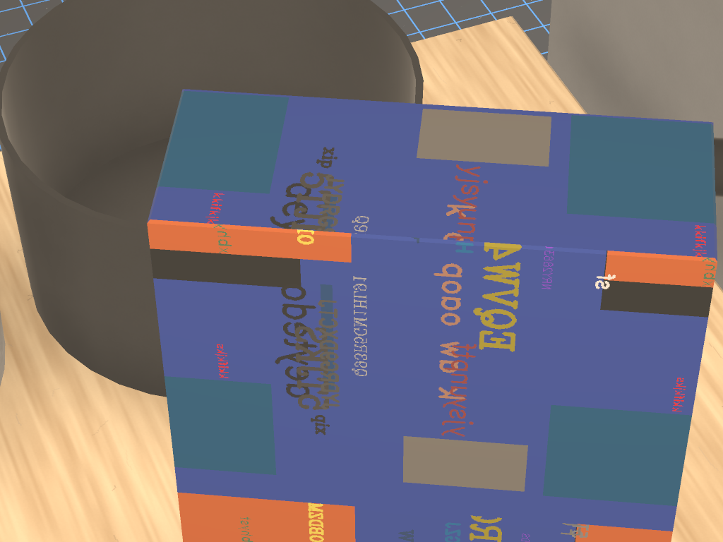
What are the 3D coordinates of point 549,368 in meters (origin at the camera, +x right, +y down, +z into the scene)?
(0.055, 0.028, 0.585)

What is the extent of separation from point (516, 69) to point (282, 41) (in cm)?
13.2

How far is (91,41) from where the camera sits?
85.2cm

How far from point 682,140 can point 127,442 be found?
11.60 inches

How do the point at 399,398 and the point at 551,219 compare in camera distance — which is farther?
the point at 399,398

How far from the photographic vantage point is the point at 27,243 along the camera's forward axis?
80.0cm

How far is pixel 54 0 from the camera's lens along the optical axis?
2.07m

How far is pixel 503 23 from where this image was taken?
0.97 m

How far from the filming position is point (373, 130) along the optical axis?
58.7cm

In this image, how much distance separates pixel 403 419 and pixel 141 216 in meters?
0.29

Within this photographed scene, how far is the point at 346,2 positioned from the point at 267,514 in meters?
0.27

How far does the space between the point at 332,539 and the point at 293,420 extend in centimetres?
5.9

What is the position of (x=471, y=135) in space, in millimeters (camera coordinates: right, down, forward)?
(32, -40, 585)

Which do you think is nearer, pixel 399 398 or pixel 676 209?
pixel 676 209

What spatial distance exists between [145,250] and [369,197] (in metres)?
0.20

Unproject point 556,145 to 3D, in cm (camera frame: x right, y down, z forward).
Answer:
(5.7, -3.6, 58.1)

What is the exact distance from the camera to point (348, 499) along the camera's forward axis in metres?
0.64

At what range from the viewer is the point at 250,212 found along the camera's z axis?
562 mm

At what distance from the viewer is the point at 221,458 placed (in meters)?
0.63

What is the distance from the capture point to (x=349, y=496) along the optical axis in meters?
0.64
